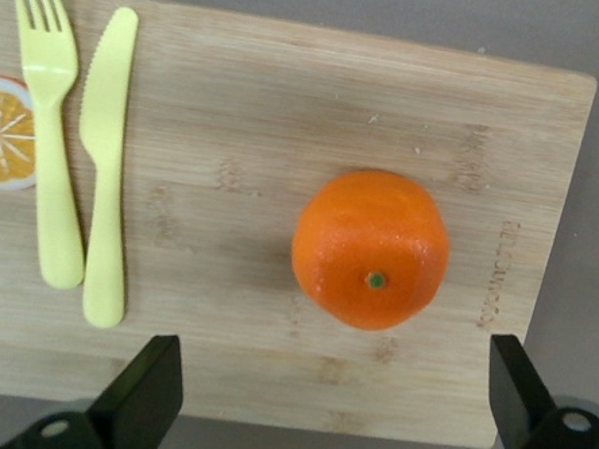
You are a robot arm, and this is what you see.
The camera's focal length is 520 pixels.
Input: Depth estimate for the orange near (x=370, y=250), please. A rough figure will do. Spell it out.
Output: Two hundred twenty-five millimetres
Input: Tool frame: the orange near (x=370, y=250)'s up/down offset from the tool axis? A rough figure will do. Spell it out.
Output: Thirteen millimetres up
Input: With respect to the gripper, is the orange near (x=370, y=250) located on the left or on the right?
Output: Right
